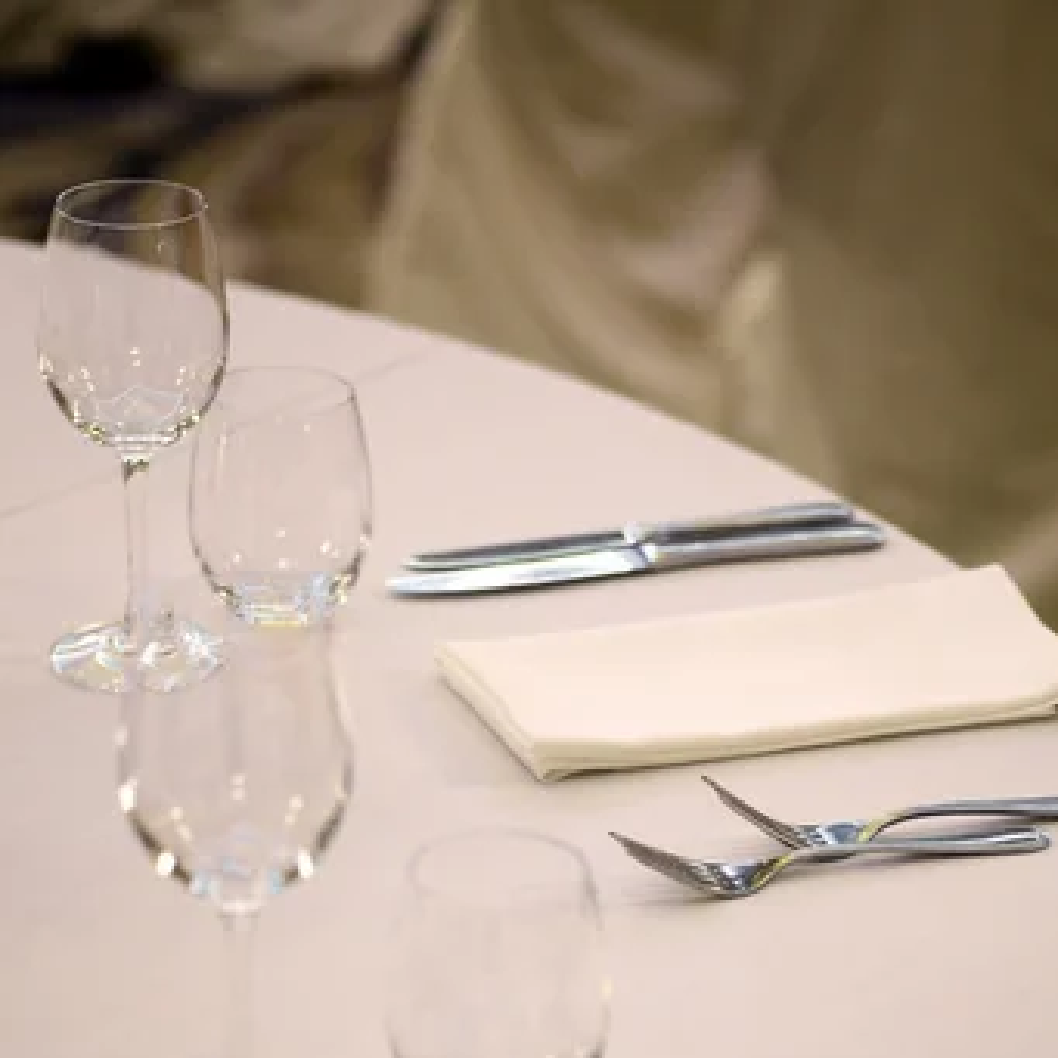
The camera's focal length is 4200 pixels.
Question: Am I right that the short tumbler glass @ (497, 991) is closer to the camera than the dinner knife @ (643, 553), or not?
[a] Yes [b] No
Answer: a

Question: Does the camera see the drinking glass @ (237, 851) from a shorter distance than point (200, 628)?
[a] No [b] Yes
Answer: b

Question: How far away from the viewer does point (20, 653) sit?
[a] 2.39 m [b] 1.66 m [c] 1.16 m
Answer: b

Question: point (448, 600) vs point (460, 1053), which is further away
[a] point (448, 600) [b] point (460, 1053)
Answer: a

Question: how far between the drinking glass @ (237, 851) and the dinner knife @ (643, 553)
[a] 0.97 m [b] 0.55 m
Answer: b

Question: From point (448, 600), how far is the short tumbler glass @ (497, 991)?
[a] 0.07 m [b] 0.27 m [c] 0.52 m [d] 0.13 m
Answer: c

